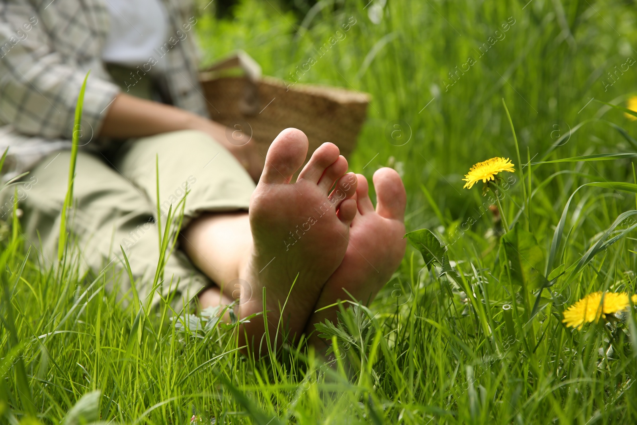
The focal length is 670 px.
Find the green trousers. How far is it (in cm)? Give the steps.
Pixel: (133, 205)
Edges: (5, 216), (253, 188)
Apparent size = sqrt((253 - 5)^2 + (216 - 188)^2) = 250 px
Real size ≈ 43.0 cm
Depth = focal length * real size / apparent size = 670 * 43.0 / 250 = 115.2 cm
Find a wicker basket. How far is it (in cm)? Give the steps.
Pixel: (282, 106)
Edges: (203, 87), (361, 124)
Apparent size = sqrt((361 - 203)^2 + (124 - 87)^2) = 162 px
Real size ≈ 37.1 cm
Depth = focal length * real size / apparent size = 670 * 37.1 / 162 = 153.4 cm
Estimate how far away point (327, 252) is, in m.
0.84
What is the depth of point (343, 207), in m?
0.85
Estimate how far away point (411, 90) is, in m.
1.50
